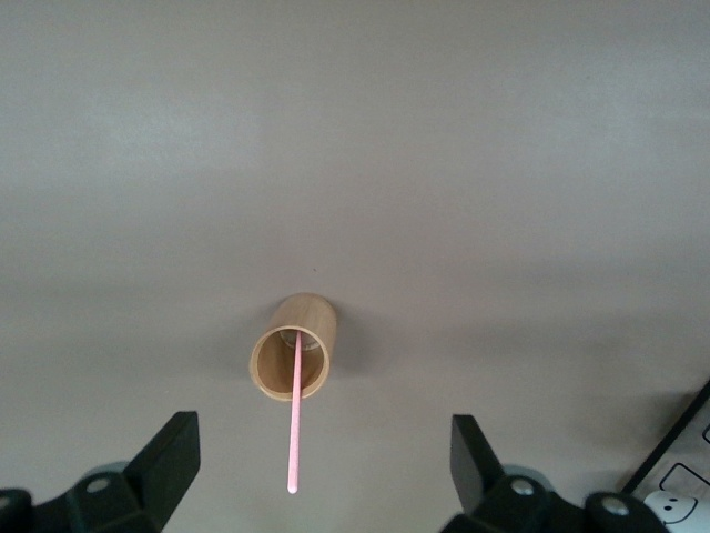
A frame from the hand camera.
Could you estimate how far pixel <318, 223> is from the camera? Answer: Estimated at 52.3 centimeters.
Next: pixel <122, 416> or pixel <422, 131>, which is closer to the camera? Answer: Pixel <422, 131> is closer.
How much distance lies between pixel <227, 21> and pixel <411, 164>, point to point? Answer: approx 26.3 centimeters
